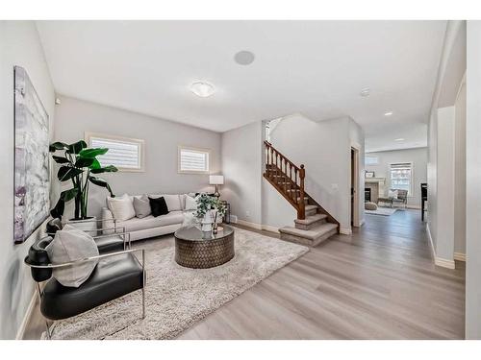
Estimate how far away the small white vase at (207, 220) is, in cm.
282.0
